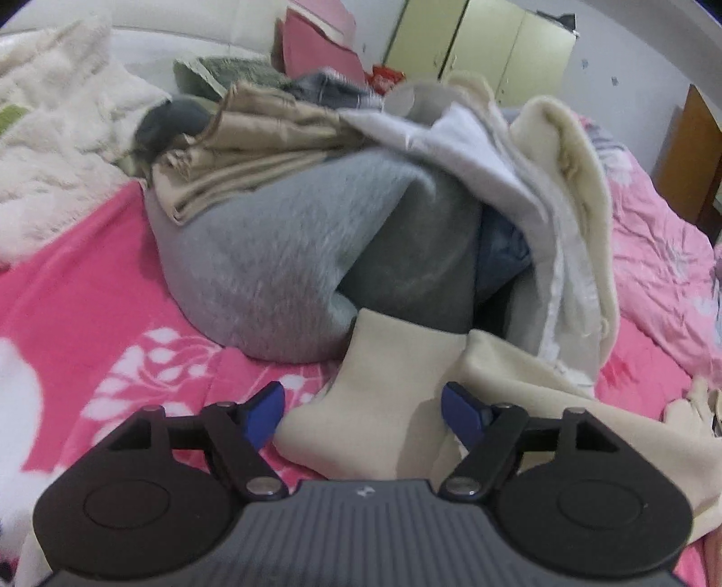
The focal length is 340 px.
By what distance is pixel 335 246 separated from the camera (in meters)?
0.161

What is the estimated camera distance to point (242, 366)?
0.554ft

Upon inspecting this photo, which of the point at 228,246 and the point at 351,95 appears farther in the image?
the point at 351,95

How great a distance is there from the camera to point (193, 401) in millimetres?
138

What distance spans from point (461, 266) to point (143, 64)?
585 millimetres

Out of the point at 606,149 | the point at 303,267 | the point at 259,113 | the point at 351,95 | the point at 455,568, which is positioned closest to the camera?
the point at 455,568

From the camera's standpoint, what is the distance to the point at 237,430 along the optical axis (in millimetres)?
80

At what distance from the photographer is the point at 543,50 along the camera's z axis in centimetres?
134.6

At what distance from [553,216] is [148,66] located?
61.5cm

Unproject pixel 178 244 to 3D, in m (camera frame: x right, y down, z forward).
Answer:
(-0.116, -0.041, 0.188)

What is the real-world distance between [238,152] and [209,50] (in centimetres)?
54.5

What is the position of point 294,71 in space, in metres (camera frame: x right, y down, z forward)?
(-0.176, -0.616, 0.703)

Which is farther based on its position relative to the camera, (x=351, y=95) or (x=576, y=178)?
(x=351, y=95)

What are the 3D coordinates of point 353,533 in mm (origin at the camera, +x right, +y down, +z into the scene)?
(-2, 38, 48)

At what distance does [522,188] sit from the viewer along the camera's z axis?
160 mm

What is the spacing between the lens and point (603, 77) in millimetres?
1513

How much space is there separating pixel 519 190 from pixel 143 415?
7.58 inches

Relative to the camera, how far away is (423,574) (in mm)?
39

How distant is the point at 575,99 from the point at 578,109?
8.1 centimetres

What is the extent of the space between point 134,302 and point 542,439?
0.214 meters

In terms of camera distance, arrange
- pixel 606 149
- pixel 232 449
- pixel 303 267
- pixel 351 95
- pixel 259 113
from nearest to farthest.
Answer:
pixel 232 449 < pixel 303 267 < pixel 259 113 < pixel 351 95 < pixel 606 149

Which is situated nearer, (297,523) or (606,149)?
(297,523)

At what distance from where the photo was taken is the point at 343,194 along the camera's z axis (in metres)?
0.162
